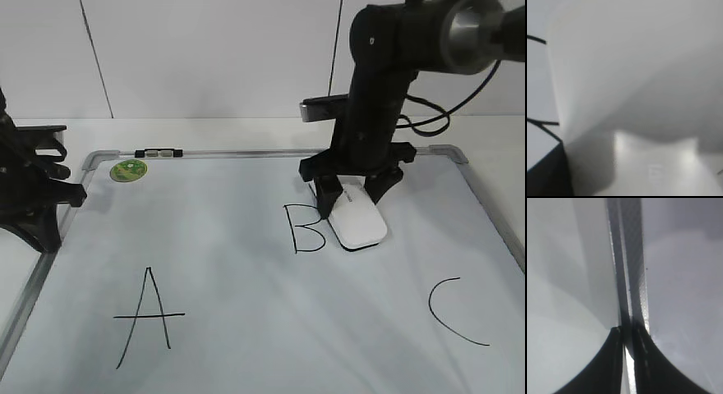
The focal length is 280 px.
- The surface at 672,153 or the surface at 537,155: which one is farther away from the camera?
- Of the surface at 672,153 and the surface at 537,155, the one sitting further away is the surface at 537,155.
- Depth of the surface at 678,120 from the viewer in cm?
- The surface at 678,120 sits 9.1 centimetres from the camera.
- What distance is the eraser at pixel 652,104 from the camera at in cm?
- The distance from the camera to the eraser at pixel 652,104 is 8.9 centimetres.
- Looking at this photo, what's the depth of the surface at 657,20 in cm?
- The surface at 657,20 sits 7.9 centimetres from the camera.
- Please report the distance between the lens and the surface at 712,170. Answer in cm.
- The surface at 712,170 lies at roughly 9.7 centimetres from the camera.
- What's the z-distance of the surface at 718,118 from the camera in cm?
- The distance from the camera to the surface at 718,118 comes out to 8.9 centimetres.
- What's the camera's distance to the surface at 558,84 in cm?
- Seen from the camera, the surface at 558,84 lies at a depth of 9.0 centimetres.
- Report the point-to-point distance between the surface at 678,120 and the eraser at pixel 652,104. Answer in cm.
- The surface at 678,120 and the eraser at pixel 652,104 are 1.0 centimetres apart.
